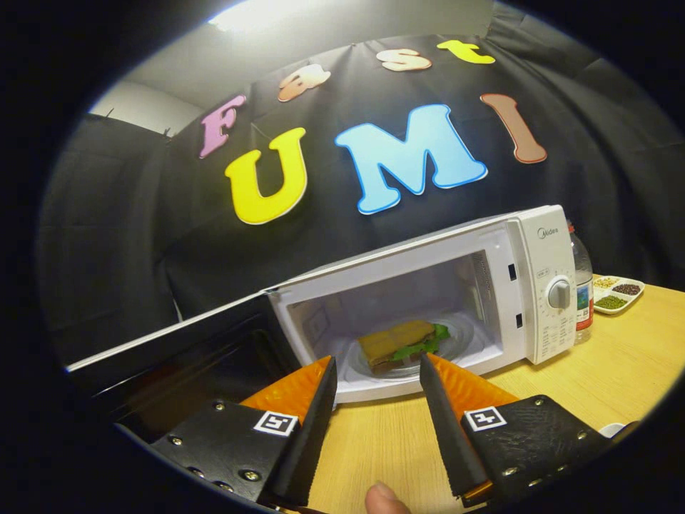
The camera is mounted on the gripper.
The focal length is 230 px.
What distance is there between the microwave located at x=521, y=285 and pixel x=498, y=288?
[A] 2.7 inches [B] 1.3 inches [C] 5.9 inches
B
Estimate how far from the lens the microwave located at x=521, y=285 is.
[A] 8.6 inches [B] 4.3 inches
A
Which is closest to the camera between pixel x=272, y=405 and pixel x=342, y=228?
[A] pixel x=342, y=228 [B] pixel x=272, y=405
B
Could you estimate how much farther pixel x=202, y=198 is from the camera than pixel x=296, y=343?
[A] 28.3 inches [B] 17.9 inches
B
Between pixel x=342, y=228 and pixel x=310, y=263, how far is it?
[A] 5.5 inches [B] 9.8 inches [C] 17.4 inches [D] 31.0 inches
A
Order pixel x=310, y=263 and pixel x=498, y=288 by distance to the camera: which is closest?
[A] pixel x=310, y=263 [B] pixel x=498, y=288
B
